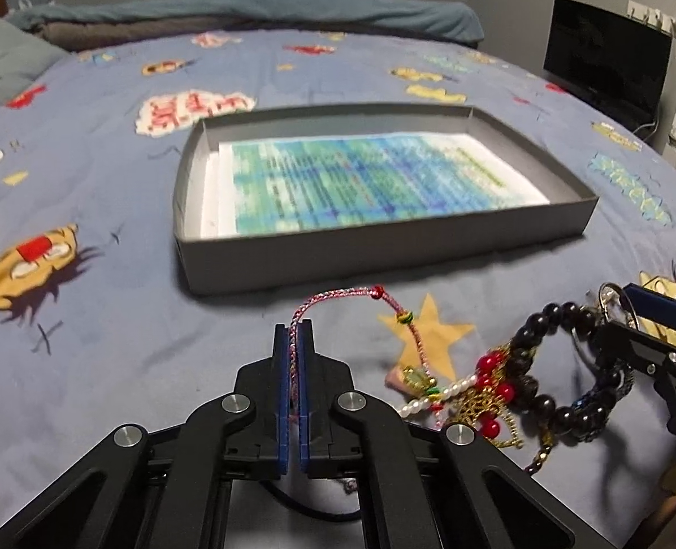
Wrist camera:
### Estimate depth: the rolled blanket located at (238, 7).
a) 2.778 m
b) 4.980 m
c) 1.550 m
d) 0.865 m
d

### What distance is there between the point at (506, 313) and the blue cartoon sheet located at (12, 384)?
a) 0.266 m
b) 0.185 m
a

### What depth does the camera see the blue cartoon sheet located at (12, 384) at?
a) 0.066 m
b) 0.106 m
b

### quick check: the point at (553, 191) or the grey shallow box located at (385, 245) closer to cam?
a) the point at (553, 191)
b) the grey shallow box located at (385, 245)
b

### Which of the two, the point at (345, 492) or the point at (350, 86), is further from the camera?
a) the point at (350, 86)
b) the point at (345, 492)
a

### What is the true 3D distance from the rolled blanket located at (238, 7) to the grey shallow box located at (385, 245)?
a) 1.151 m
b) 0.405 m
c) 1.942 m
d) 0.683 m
a

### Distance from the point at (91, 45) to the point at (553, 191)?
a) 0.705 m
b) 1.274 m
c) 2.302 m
b

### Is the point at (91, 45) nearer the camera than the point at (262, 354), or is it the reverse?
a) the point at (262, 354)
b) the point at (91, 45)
a

